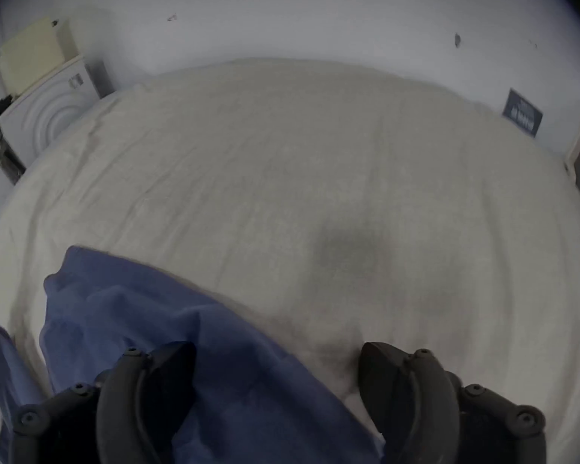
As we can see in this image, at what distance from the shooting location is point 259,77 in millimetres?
347

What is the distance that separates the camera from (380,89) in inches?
12.18

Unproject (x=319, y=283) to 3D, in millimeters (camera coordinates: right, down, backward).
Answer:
(17, 28, -116)

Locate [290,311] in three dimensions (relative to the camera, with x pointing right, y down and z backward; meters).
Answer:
(0.000, 0.042, -0.108)

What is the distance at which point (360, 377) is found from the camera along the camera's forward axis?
0.279 feet

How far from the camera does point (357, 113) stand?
236 mm

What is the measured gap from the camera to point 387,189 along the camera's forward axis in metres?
0.16

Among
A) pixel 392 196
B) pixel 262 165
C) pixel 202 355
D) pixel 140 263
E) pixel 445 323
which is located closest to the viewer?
pixel 202 355

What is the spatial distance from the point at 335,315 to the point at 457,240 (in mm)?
111

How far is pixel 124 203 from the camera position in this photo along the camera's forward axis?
0.16 metres

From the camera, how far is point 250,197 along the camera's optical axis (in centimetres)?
15.3

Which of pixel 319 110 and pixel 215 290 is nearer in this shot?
pixel 215 290

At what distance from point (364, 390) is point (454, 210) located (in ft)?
0.52

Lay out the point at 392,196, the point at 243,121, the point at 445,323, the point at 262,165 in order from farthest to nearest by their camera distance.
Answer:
the point at 243,121 > the point at 262,165 > the point at 392,196 > the point at 445,323

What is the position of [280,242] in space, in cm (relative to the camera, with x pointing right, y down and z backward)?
(-0.6, 0.6, -13.1)

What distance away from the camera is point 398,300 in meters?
0.11

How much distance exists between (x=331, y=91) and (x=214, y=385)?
369mm

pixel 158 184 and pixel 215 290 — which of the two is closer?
pixel 215 290

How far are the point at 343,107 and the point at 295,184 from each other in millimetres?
166

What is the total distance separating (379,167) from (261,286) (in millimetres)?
139

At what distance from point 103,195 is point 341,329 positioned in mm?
253

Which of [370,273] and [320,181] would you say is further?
[320,181]

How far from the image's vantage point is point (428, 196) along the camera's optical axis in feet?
0.50
